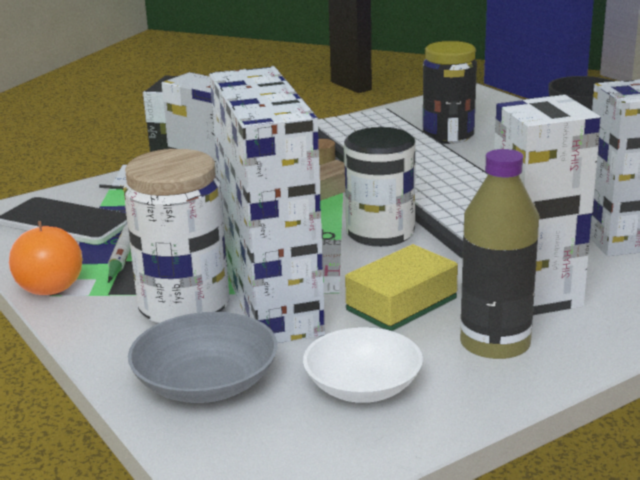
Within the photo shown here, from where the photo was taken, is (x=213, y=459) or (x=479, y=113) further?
(x=479, y=113)

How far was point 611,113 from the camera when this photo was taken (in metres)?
1.00

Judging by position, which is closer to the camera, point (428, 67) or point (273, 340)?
point (273, 340)

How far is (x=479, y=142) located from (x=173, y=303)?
0.58m

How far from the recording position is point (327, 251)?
107.8 cm

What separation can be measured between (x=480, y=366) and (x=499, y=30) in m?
3.27

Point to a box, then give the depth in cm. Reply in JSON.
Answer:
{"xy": [270, 200], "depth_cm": 85.5}

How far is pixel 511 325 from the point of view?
0.87 m

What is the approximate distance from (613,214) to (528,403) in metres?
0.29

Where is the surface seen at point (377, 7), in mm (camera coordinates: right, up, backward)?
(253, 1022, -4535)

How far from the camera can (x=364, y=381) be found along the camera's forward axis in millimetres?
851

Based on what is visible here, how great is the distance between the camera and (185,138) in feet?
3.45

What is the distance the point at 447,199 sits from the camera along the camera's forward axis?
115.0 cm

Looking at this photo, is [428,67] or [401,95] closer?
[428,67]

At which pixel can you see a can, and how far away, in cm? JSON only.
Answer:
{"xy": [380, 186], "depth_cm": 105.1}

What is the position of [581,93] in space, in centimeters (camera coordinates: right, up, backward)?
(32.2, 18.0, -126.8)

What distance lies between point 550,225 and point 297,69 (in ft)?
11.68

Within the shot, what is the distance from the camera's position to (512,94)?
3.99 metres

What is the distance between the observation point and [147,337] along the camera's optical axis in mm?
878
